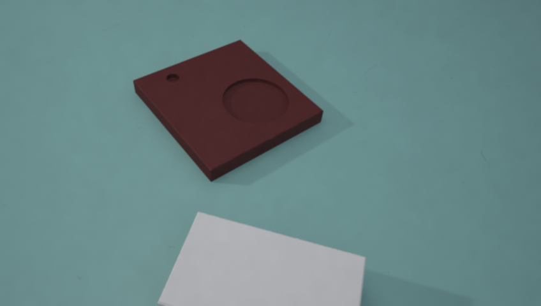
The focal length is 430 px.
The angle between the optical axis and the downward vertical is 41°.
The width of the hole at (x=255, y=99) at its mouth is 1.9 inches.
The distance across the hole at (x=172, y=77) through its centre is 0.4 inches.
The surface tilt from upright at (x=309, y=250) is 90°.
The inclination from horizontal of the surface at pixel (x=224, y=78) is 0°.
